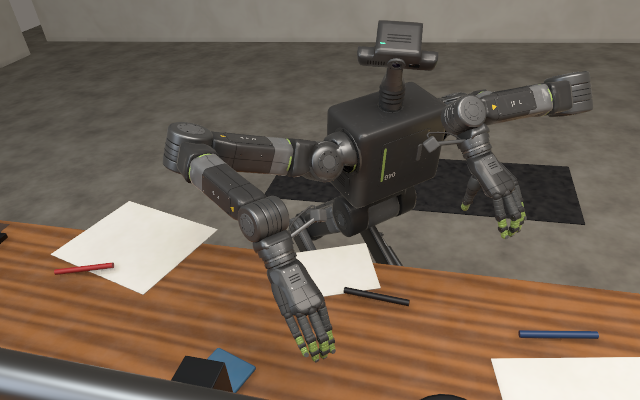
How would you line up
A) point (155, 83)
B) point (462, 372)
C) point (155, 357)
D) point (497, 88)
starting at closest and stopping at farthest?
point (462, 372)
point (155, 357)
point (497, 88)
point (155, 83)

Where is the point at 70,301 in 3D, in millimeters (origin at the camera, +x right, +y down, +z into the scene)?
(-640, 261, 1274)

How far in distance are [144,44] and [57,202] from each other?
11.597 ft

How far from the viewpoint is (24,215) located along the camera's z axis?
3077 mm

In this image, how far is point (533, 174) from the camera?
3021 millimetres

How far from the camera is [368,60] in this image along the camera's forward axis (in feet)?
3.641

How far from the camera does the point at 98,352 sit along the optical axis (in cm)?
112.8

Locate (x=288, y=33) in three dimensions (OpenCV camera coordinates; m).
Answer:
(-0.360, -1.903, 5.675)

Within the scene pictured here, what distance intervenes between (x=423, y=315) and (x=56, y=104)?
14.913 feet

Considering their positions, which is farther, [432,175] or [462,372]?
[432,175]

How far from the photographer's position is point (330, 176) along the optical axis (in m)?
1.199

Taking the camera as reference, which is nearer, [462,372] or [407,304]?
[462,372]

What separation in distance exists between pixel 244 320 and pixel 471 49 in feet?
15.107

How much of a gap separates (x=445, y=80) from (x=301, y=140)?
3560 mm

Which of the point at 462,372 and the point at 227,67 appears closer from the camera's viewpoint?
the point at 462,372

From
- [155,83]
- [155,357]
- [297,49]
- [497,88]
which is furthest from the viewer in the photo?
[297,49]

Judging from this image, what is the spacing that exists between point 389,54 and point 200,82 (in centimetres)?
404.8

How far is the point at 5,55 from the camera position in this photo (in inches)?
226.94

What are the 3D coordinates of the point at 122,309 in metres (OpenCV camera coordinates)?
(-0.492, 0.273, 1.237)

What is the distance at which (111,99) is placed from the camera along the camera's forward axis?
4.625 metres

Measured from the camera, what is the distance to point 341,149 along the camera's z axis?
1.201m

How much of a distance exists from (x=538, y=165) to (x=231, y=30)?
404.7 centimetres

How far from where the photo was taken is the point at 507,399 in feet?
3.130
